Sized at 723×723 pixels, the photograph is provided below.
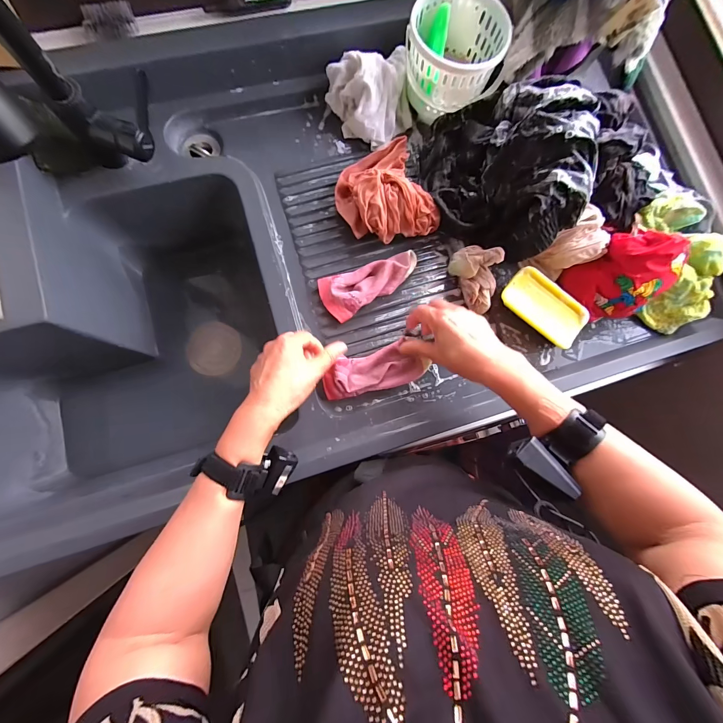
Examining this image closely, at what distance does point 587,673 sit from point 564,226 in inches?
17.52

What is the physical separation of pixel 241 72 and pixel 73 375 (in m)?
0.573

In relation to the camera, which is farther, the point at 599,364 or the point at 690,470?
the point at 690,470

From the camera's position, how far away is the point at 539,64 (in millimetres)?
450

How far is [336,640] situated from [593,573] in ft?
0.530

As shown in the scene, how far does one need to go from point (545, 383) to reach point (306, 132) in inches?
20.26

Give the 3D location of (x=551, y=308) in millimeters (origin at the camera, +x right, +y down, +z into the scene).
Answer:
(265, -74, 459)

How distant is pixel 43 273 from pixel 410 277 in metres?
0.468

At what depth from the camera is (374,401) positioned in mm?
461

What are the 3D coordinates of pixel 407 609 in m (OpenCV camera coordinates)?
(0.026, 0.141, 0.187)

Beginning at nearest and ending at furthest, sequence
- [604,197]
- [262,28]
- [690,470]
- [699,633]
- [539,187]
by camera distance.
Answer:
1. [699,633]
2. [539,187]
3. [604,197]
4. [262,28]
5. [690,470]

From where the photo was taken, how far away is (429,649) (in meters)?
0.174

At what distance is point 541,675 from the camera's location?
0.165 meters

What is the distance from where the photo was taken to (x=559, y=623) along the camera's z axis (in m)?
0.184

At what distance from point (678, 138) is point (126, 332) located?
93.4cm

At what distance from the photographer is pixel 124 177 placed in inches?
18.84

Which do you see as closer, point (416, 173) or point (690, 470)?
point (416, 173)

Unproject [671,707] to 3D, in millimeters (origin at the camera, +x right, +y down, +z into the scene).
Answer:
(141, 157, 150)

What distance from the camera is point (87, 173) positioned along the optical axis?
473 millimetres

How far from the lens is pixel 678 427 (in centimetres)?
77.4

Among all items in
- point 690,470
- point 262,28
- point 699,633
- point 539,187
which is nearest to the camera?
point 699,633

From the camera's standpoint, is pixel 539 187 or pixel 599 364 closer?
pixel 539 187

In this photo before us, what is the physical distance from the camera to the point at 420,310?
41.8 cm
